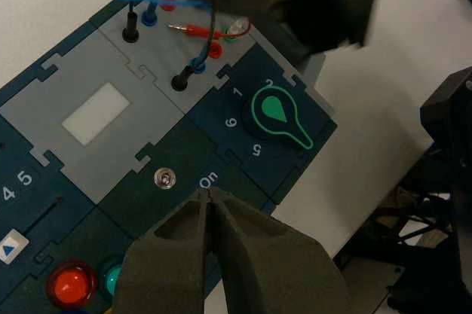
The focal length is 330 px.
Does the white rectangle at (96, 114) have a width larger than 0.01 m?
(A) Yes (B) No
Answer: A
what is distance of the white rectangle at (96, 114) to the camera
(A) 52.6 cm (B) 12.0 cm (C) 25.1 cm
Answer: C
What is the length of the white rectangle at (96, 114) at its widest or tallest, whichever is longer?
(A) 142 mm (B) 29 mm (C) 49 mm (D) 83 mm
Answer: C
